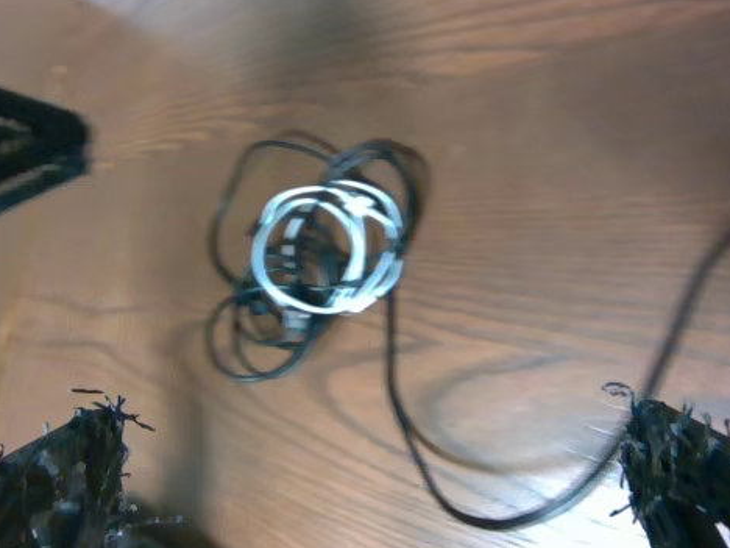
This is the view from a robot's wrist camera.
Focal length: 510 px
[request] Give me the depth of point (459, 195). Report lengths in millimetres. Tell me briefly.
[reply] From where the picture was taken, point (459, 195) is about 328 millimetres away.
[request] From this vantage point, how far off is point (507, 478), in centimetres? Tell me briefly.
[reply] The camera sees point (507, 478) at a depth of 28.1 centimetres.
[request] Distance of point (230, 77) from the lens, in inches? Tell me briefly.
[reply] Point (230, 77) sits 20.5 inches from the camera.
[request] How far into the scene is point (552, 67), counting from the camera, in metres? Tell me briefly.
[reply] In camera coordinates, point (552, 67) has a depth of 0.301 metres.
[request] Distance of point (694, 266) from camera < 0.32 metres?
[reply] Yes
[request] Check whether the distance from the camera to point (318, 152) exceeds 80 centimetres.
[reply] No
